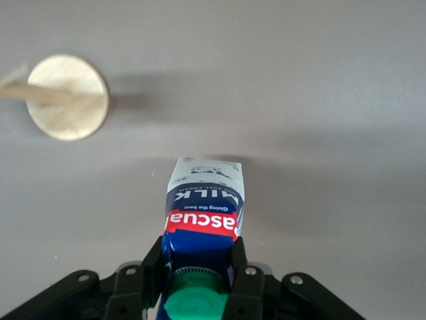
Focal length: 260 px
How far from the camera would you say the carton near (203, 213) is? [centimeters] Approximately 15.1 cm.
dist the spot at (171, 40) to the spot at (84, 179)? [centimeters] Around 25.7 cm, point to point.
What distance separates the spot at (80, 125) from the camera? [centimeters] It's about 39.1 cm away.
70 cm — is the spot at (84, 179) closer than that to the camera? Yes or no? Yes
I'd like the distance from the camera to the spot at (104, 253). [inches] Depth: 17.1 in.
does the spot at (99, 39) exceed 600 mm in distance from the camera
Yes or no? No
